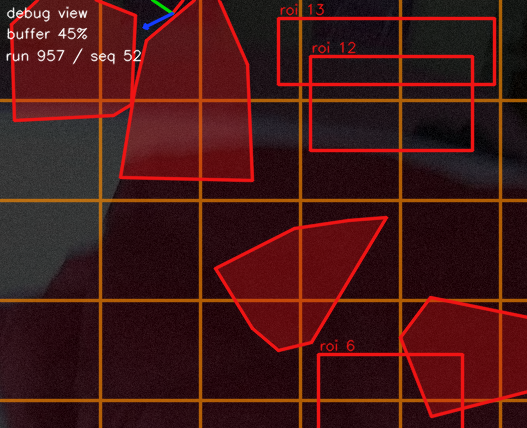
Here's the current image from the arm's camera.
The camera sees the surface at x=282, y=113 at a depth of 126 cm.
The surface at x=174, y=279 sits 20 cm from the camera.
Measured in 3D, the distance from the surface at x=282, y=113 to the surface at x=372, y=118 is 21 cm.
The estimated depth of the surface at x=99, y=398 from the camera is 15 cm.
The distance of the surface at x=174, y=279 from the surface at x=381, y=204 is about 11 cm.
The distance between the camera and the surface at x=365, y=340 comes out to 19 cm.
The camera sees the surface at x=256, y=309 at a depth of 19 cm.
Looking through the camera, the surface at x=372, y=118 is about 131 cm away.
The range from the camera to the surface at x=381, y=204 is 27 cm.
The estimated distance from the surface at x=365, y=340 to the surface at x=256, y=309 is 4 cm.
